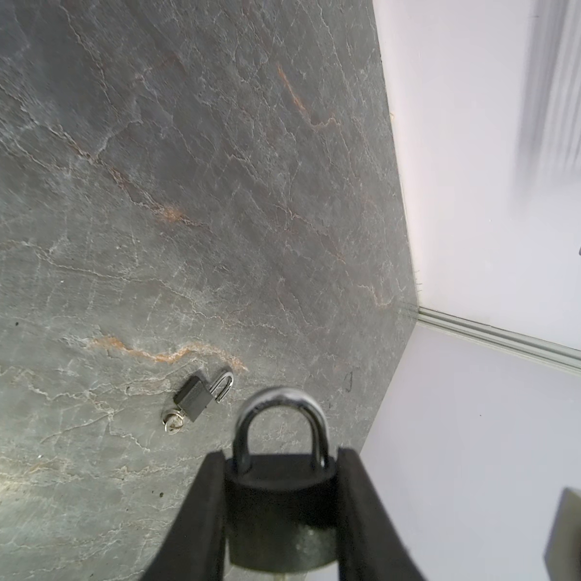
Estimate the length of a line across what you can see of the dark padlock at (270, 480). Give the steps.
Real span: about 2.8 cm
Edge pixels: (224, 480), (335, 480)
Span in pixels = 335 - 224 = 111 px
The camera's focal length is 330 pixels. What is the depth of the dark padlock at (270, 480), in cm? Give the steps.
Depth = focal length * real span / span in pixels = 330 * 2.8 / 111 = 8.3 cm
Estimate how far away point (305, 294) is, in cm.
42.2
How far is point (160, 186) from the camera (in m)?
0.241
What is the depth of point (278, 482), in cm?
8.2
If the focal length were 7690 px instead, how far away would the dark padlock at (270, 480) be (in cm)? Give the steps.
Depth = focal length * real span / span in pixels = 7690 * 2.8 / 111 = 194.0 cm
